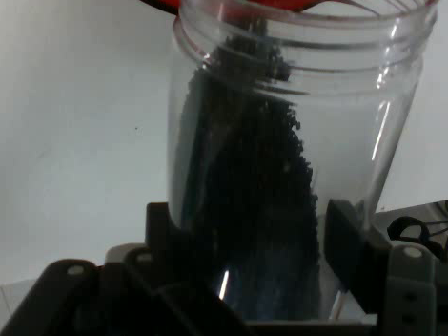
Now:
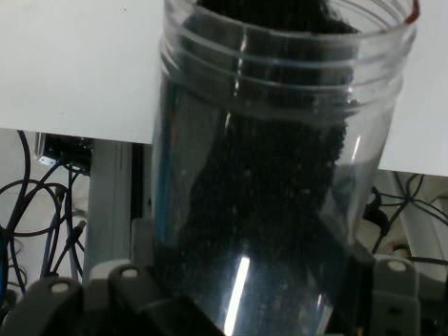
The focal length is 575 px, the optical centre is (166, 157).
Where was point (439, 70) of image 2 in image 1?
out of view
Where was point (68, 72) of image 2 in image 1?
[94, 202]
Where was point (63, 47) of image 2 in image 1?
[84, 180]
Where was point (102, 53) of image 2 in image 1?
[123, 175]
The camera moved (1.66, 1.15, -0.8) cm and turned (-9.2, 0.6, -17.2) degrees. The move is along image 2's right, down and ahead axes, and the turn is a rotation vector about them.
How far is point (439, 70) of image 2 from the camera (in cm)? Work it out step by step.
Same point in image 1: out of view, so can't triangulate
Depth by eye ≈ 40.3 cm
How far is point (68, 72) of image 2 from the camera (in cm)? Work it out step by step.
Same point in image 1: (94, 202)
Lens distortion: small
With the camera's turn undone = (94, 202) rotated by (9.2, -0.6, 17.2) degrees = (91, 86)
Shift in x = 91 - 68 = 23 px
Pixels from centre = 91 - 166 = -75 px
Depth = (focal length · move right - pixels from centre · move ahead) / shift = (575 · 1.66 - (-75) · (-0.8)) / 23 = (954.5 - 60) / 23 = 894.5 / 23 = 38.9 cm
